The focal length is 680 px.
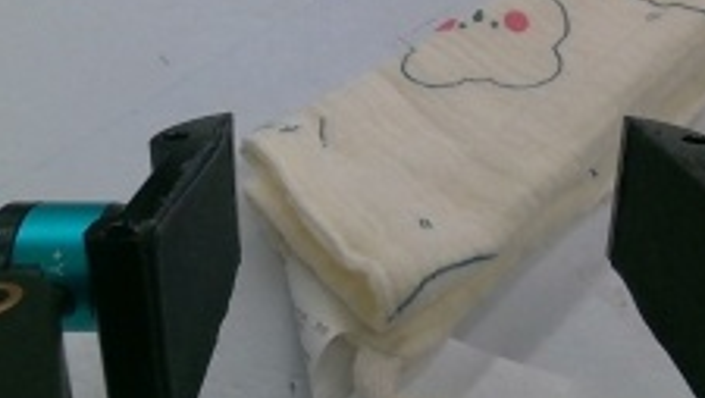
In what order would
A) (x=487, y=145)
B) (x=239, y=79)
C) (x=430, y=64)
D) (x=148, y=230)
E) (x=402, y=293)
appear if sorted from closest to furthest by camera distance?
1. (x=148, y=230)
2. (x=402, y=293)
3. (x=487, y=145)
4. (x=430, y=64)
5. (x=239, y=79)

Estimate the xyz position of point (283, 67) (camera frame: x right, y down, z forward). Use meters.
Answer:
(-0.023, -0.045, 0.228)

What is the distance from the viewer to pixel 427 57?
7.96 inches

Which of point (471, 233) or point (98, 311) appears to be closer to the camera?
point (98, 311)

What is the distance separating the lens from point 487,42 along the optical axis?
0.670 ft

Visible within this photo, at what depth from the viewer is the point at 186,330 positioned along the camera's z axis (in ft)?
0.27

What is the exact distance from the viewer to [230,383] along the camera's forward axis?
170 millimetres

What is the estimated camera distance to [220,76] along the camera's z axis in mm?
224

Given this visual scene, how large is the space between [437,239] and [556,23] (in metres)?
0.09

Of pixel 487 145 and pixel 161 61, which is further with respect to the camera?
pixel 161 61

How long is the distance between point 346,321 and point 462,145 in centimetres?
5.7

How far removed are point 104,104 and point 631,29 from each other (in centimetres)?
16.6

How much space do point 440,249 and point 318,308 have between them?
3.2 centimetres

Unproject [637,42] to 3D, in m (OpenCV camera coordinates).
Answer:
(0.085, -0.047, 0.199)

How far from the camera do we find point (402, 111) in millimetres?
191

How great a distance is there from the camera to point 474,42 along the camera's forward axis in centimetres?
20.5

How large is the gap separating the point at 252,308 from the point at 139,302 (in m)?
0.11

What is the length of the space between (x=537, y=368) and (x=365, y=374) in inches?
1.80

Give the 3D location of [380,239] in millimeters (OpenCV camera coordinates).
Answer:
(7, 9, 159)

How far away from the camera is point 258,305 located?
0.593ft

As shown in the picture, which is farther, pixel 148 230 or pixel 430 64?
pixel 430 64

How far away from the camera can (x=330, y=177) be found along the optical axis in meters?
0.17

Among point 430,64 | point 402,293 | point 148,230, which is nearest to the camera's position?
point 148,230
